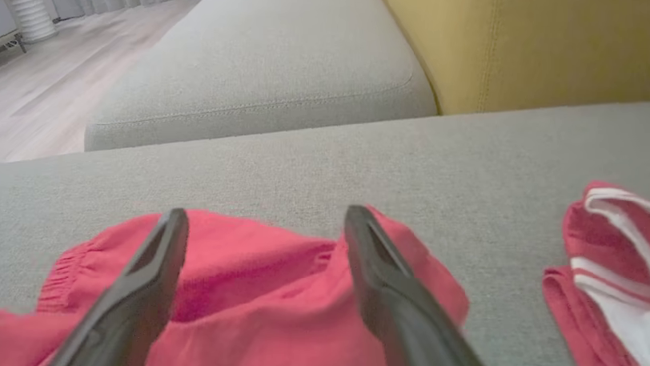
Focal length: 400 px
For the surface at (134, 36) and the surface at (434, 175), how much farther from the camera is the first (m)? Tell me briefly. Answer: Close to 2.165 metres.
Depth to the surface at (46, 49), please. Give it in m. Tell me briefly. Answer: The camera is 2.517 metres from the surface at (46, 49).
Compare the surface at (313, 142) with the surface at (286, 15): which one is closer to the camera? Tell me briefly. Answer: Looks like the surface at (313, 142).
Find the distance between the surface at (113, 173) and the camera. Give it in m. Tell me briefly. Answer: Depth: 0.364 metres.
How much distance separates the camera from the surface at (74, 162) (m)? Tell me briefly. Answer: Approximately 0.402 metres.
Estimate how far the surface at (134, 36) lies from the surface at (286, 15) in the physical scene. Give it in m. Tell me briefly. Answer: Straight line: 2.133 metres.
